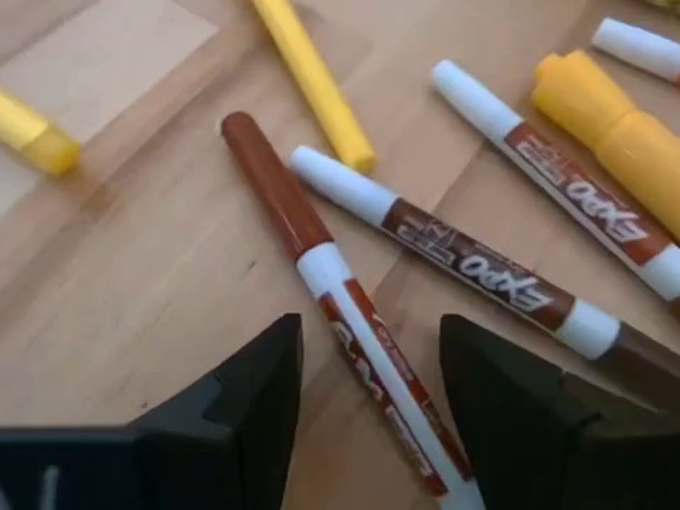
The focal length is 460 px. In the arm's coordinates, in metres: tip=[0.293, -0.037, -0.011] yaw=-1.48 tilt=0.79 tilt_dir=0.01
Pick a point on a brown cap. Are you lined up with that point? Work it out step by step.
Brown cap: at (275, 182)
Spot straight below the gripper: (374, 339)
Error right in the image ≈ -0.025 m
Error up in the image ≈ 0.035 m
Image right, in the arm's axes = (cos(yaw), sin(yaw)) = (cos(-1.48), sin(-1.48)) = (0.091, -0.996)
Image up, in the arm's axes = (-sin(yaw), cos(yaw)) = (0.996, 0.091)
Move = error right × image right + error up × image up = -0.025 × (0.091, -0.996) + 0.035 × (0.996, 0.091) = (0.033, 0.028) m
New position = tip + move = (0.293, -0.037) + (0.033, 0.028) = (0.326, -0.009) m
Distance to move = √(0.033² + 0.028²) = 0.043 m
Lined up (within 0.02 m)? 0.043 ≥ 0.02, so no
